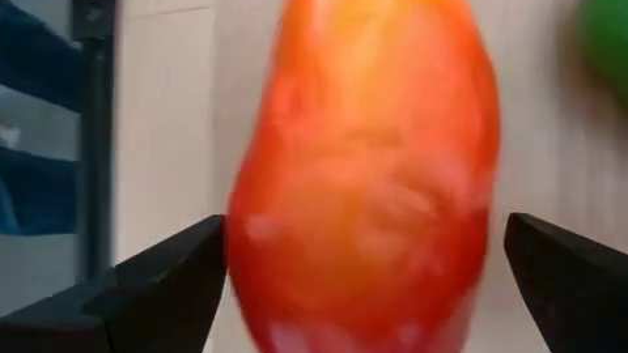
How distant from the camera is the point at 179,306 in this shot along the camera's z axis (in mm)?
80

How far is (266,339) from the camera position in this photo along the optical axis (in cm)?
8.6

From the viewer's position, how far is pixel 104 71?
17.1cm

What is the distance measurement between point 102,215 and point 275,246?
11.5 cm

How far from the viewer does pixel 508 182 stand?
126 mm

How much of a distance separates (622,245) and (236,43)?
0.457ft

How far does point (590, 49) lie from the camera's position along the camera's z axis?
0.099m

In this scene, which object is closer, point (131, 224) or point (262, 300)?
point (262, 300)

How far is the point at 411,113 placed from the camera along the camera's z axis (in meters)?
0.087

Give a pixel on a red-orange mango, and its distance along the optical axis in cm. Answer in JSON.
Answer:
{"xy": [364, 156], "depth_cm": 8.4}

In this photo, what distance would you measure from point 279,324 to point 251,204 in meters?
0.024

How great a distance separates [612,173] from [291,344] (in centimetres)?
10.1

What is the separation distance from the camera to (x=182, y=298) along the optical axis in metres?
0.081

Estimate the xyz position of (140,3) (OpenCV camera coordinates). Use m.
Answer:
(-0.069, -0.069, 0.167)

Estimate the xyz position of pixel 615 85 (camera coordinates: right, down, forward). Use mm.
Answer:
(75, -23, 101)

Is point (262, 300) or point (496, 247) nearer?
point (262, 300)

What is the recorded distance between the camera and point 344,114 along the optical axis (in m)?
0.085

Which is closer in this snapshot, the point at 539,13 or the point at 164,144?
the point at 539,13
